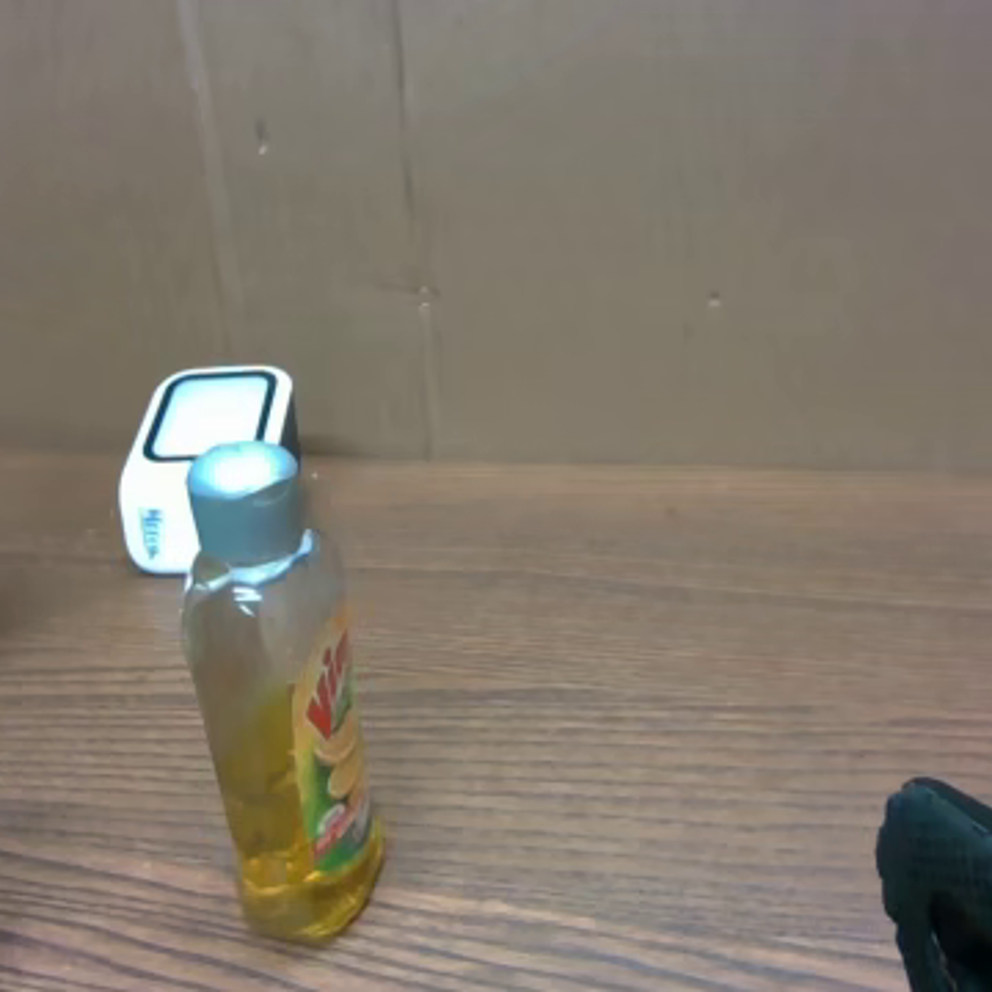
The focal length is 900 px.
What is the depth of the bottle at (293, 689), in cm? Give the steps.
Real span ≈ 4.5 cm
Edge pixels: (199, 704), (352, 680)
Span in pixels = sqrt((352 - 199)^2 + (704 - 680)^2) = 155 px
Depth = focal length * real span / span in pixels = 900 * 4.5 / 155 = 26.1 cm
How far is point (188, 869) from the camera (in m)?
0.325
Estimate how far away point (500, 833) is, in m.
0.330
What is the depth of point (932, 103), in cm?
49.5
